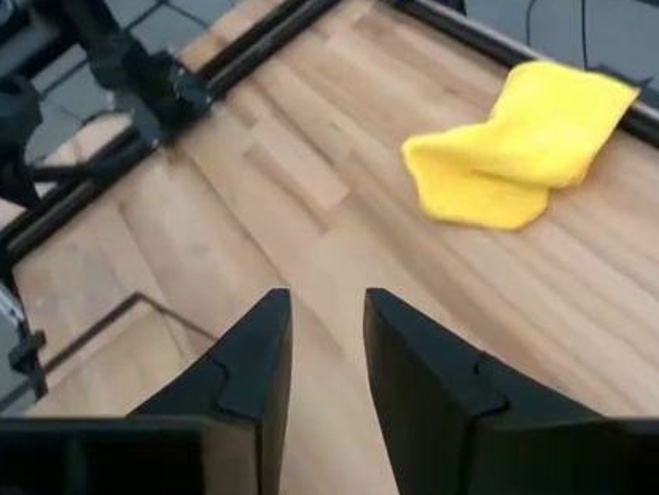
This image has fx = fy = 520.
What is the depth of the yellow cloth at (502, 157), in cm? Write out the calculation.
Actual span ≈ 25.0 cm
Edge pixels: (423, 211), (616, 81)
Span in the image = √((616 − 423)² + (211 − 81)²) = 233 px
Distance from the camera = focal length × actual span / span in the image = 520 × 25.0 / 233 = 55.8 cm
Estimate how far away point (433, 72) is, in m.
0.71
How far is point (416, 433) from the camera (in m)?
0.08
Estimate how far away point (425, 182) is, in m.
0.59
